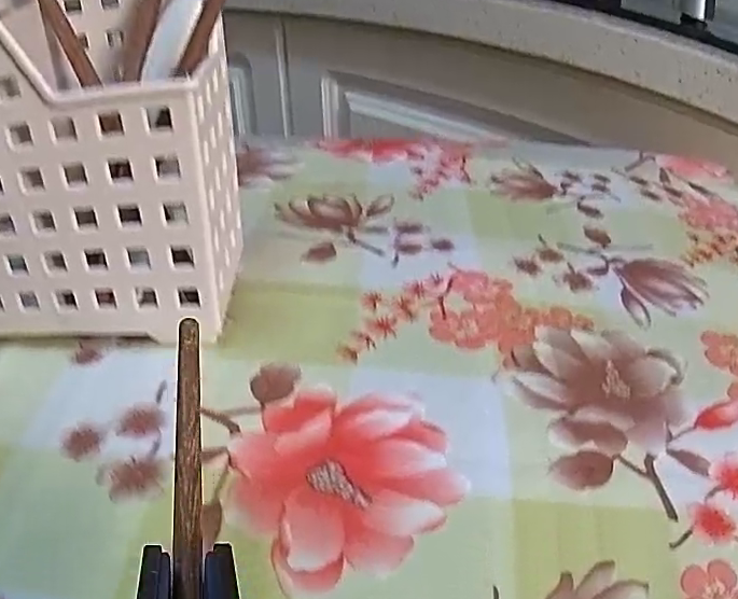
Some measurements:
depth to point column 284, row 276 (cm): 31
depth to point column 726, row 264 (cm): 35
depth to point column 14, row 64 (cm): 19
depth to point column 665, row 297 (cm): 32
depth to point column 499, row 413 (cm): 24
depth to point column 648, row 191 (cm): 43
